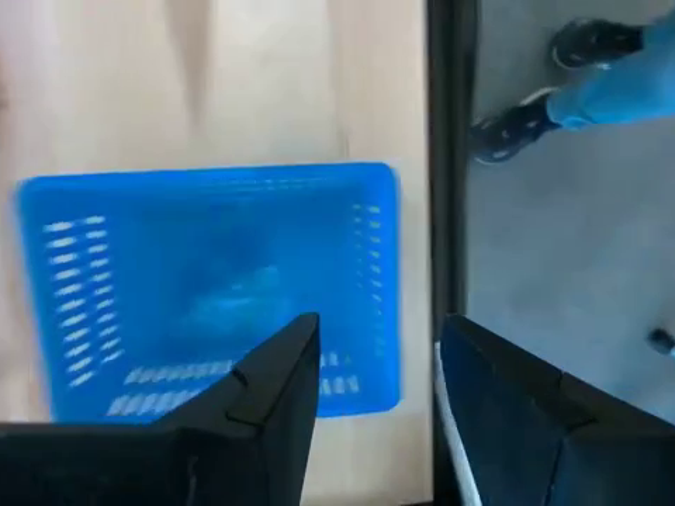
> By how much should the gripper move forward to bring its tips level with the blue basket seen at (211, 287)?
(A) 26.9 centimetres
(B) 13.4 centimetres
B
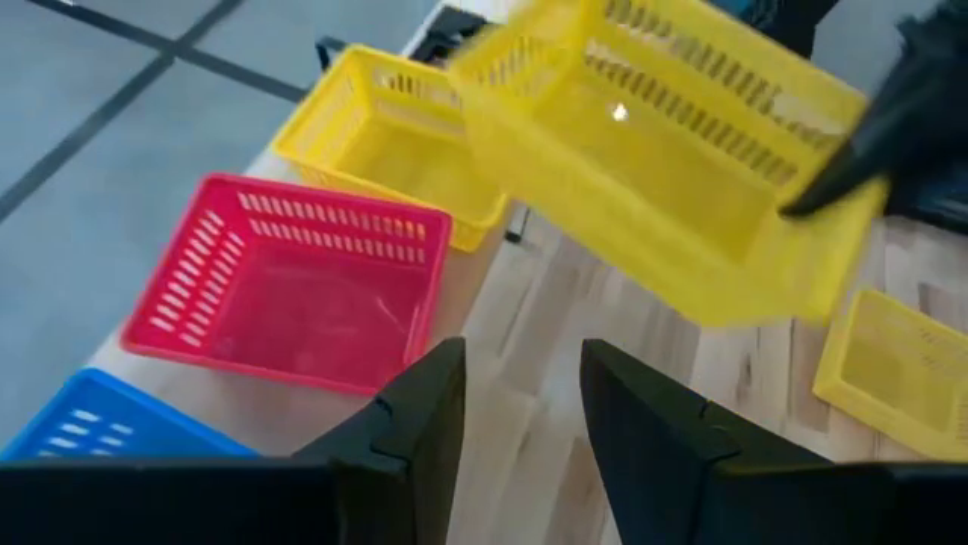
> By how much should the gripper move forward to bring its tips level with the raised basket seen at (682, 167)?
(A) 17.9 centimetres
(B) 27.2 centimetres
A
